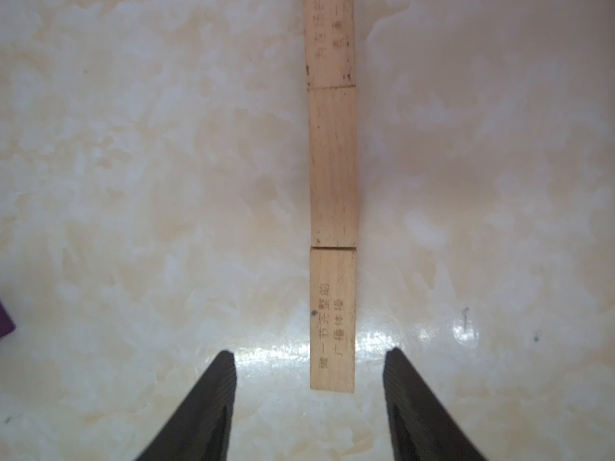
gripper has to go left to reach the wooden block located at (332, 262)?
No
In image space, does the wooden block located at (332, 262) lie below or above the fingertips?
Above
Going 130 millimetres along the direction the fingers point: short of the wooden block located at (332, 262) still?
No
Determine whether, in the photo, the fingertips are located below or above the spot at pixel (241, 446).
Above
